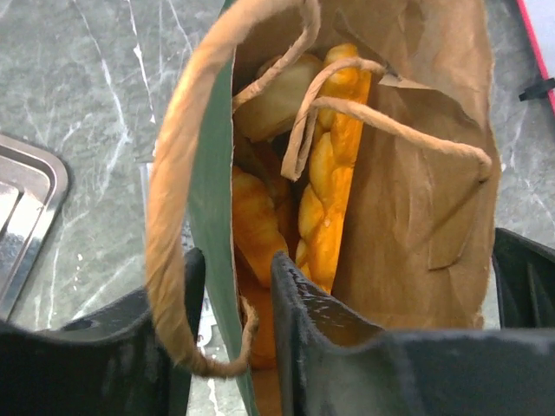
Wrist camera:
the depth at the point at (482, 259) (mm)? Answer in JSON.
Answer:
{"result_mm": 183}
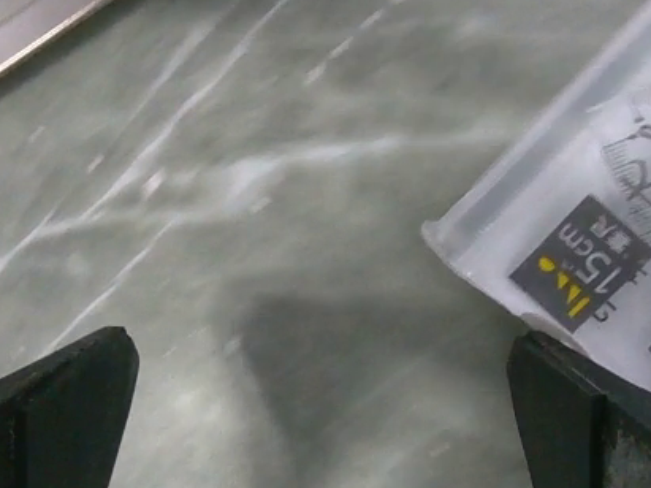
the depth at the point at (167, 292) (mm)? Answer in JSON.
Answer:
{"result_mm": 183}
